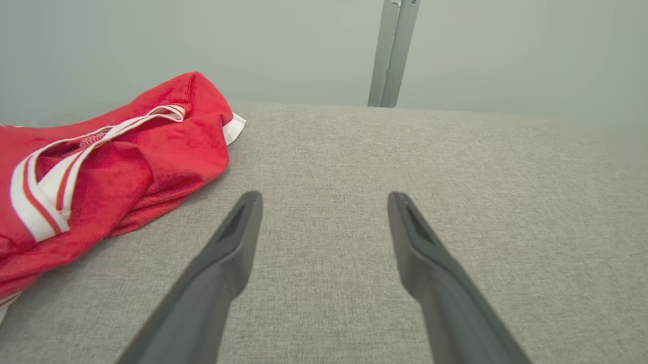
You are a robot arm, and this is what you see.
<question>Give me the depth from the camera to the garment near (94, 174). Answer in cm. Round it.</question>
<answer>21 cm</answer>
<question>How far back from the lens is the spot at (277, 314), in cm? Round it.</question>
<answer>18 cm</answer>
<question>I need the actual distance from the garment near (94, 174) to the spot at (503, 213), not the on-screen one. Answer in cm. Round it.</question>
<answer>31 cm</answer>
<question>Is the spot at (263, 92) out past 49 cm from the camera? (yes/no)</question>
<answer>Yes</answer>
